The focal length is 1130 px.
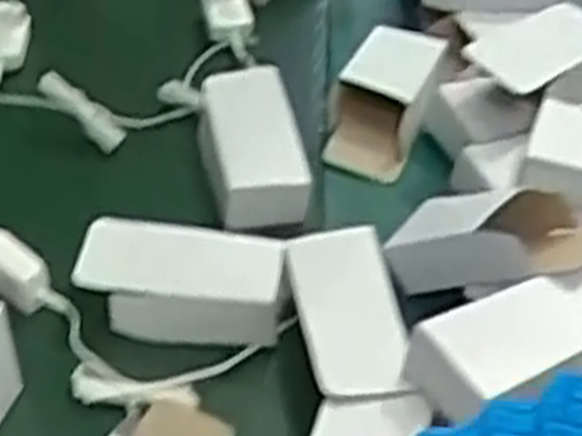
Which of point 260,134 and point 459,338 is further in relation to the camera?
point 260,134

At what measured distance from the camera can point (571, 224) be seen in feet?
2.63

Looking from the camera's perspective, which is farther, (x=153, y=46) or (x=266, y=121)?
(x=153, y=46)

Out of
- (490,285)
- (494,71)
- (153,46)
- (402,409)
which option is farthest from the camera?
(153,46)

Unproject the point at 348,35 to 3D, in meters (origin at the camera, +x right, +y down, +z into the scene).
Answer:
(0.061, -0.195, 1.206)

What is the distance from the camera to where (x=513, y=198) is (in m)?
0.78

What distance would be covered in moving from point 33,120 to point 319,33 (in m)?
0.34

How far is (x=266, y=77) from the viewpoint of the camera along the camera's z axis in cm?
95.3

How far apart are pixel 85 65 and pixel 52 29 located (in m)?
0.05

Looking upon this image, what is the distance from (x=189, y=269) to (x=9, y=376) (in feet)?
0.56

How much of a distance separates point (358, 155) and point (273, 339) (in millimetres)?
223

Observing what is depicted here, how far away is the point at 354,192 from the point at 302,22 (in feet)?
0.99

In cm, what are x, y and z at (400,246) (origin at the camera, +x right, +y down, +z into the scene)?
(7.6, 1.9, 80.0)

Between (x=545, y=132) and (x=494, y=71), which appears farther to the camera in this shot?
(x=494, y=71)

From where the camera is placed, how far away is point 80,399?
0.77m

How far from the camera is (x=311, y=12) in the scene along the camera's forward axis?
115.7cm

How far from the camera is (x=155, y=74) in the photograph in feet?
3.73

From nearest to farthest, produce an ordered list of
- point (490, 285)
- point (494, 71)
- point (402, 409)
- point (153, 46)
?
point (402, 409) < point (490, 285) < point (494, 71) < point (153, 46)

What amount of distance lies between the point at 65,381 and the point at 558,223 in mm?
356

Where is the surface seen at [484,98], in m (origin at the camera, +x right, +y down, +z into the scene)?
(0.151, -0.094, 0.897)

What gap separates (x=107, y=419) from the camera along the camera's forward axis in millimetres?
751

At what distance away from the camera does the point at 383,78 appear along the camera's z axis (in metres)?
0.94

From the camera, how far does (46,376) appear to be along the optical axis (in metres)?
0.77
